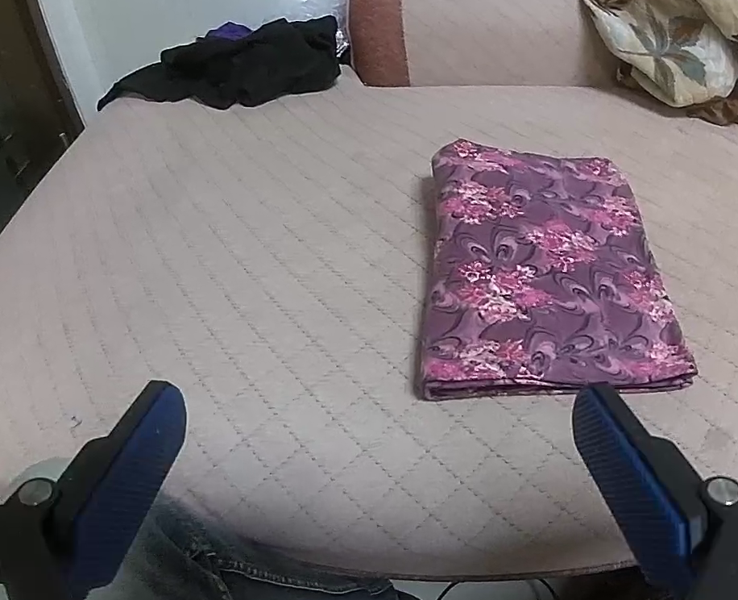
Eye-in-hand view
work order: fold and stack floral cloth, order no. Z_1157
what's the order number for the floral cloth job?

the order number is Z_1157.

Determine the additional camera distance of the crumpled floral blanket located at [729, 8] over the point at [701, 552]. (Unit: cm) Roughly is fine. Just the number.

43

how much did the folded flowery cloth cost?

can't tell from the photo

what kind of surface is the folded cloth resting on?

a pale pinkish quilted cover

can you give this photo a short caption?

a neatly folded purple floral cloth lies in front of a gripper, with a black cloth crumpled behind it.

